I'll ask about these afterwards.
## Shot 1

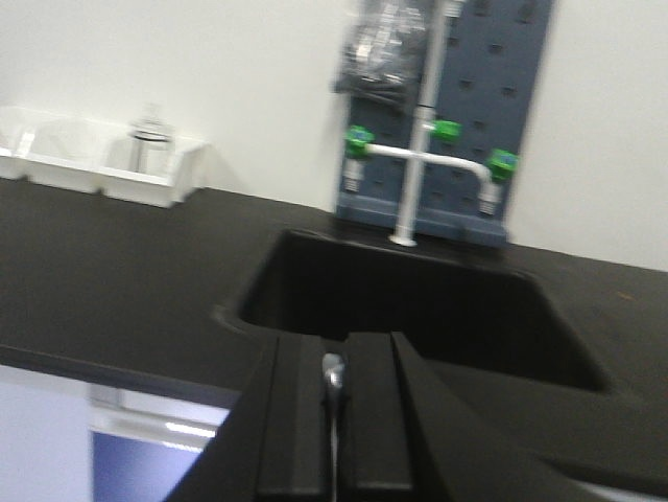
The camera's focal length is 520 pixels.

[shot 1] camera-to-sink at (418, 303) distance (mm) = 1033
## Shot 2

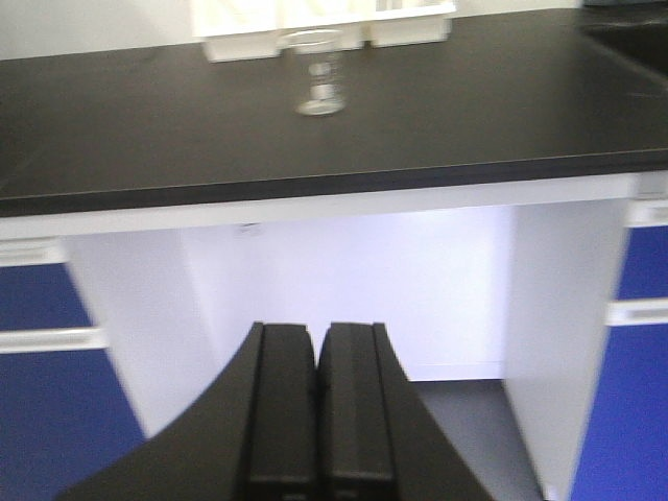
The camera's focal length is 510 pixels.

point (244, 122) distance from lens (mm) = 681
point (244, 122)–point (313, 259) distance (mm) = 531
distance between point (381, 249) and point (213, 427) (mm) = 1060
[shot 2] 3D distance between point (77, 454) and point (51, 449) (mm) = 44
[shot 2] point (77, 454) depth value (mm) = 872
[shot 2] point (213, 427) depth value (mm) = 78
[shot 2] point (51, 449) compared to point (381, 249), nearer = point (51, 449)
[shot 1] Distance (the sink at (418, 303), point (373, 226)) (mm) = 203
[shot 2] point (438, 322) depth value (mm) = 1193
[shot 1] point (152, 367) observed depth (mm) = 567
